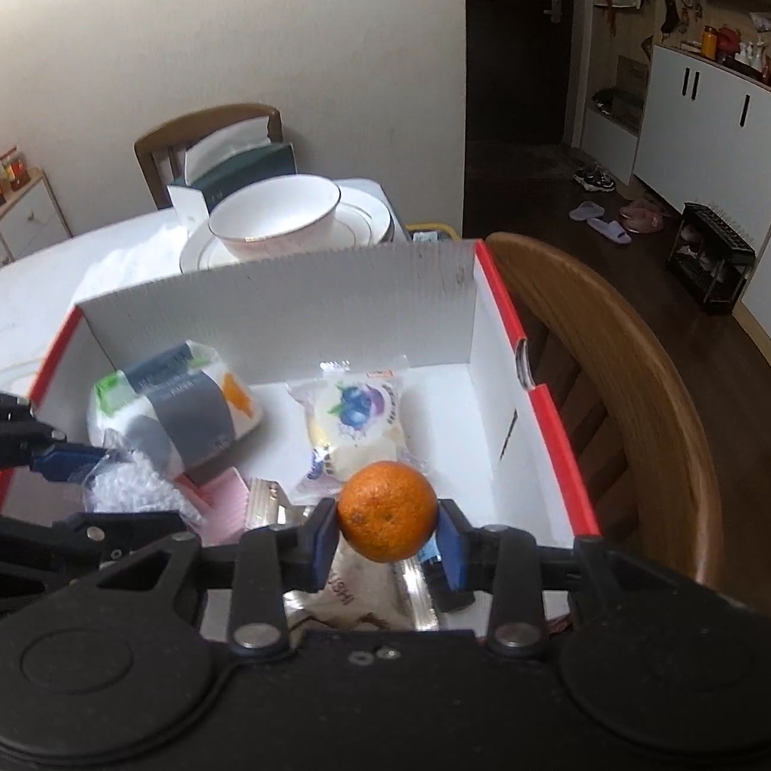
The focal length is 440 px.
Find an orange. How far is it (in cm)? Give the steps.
Position in the image: (387, 507)
Edge pixels: (377, 463), (399, 560)
Size in pixels = √((399 − 377)² + (560 − 463)²) = 99 px
True size ≈ 3.2 cm
Distance from the camera = focal length × true size ÷ size in pixels = 440 × 3.2 ÷ 99 = 14.2 cm
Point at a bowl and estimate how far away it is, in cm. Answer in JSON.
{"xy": [279, 215], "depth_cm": 37.4}
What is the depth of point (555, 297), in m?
0.39
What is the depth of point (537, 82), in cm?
215.4
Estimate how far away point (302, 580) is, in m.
0.10
